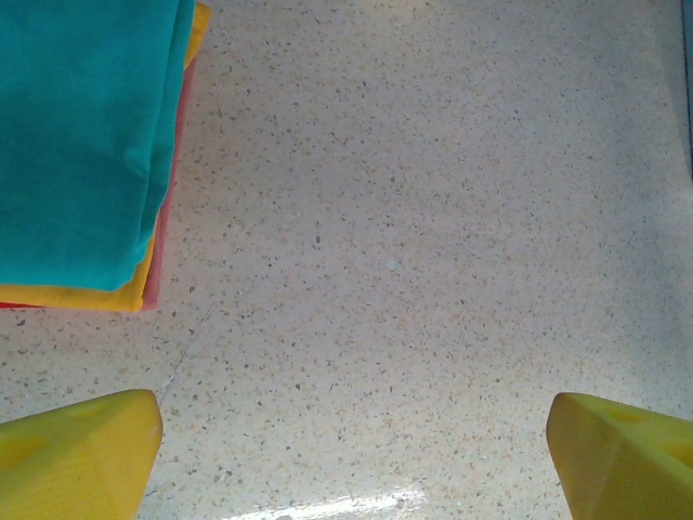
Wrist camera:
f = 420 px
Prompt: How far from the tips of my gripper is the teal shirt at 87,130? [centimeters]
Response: The gap is 18.4 centimeters.

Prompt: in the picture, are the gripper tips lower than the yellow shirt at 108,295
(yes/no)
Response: Yes.

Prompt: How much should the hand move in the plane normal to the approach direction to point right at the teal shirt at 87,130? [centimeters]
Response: To center the teal shirt at 87,130 on the tool axis, the gripper moves 12.4 centimeters left and 3.8 centimeters up.

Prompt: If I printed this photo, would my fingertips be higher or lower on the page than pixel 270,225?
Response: In the photo, the fingertips appear lower than pixel 270,225.

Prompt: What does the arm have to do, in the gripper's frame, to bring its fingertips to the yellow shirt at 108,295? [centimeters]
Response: You'd move 12.6 centimeters left, 4.1 centimeters down and 11.4 centimeters forward.

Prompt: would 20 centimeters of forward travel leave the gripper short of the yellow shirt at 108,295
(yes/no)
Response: no

